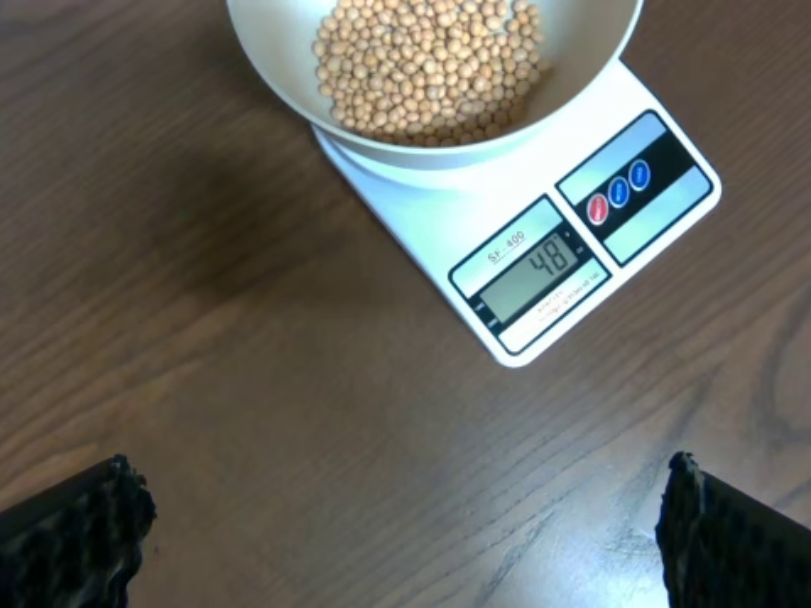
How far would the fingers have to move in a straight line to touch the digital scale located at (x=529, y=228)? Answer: about 21.4 centimetres
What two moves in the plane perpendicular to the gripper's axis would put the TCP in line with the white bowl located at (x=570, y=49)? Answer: right: 7.6 centimetres, then up: 6.6 centimetres
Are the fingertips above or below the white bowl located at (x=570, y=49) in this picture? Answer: below
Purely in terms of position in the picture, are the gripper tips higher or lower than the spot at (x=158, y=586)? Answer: higher
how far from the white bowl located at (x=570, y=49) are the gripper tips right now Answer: about 23.4 centimetres
